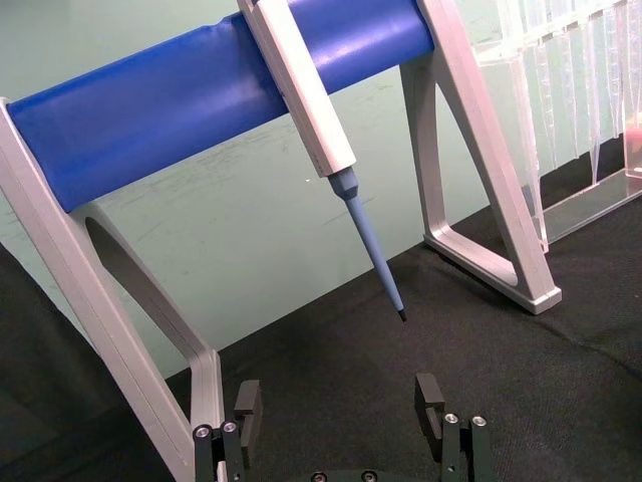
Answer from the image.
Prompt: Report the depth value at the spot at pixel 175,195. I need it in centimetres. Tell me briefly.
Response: 63.9cm from the camera.

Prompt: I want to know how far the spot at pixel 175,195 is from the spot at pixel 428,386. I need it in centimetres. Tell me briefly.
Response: 56.5cm or so.

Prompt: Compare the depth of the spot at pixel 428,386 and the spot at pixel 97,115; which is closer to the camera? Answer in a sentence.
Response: The spot at pixel 428,386 is closest.

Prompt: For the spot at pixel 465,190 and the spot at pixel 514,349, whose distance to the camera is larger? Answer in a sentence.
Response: The spot at pixel 465,190 is deeper.

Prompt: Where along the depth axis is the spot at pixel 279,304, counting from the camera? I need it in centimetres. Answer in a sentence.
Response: It's roughly 76.3cm from the lens.

